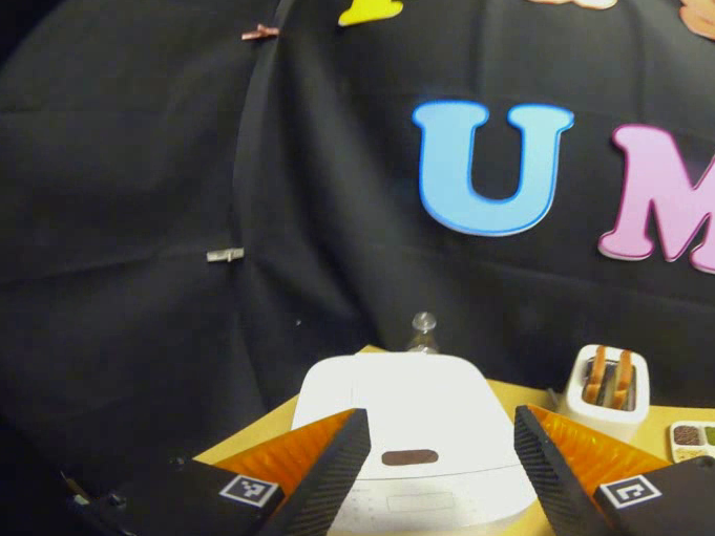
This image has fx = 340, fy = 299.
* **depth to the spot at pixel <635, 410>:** 281 mm
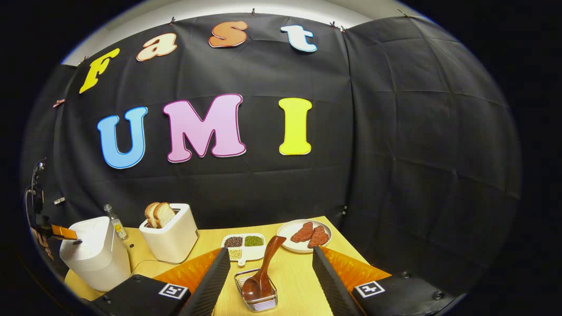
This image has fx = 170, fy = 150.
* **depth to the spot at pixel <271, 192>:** 793 mm
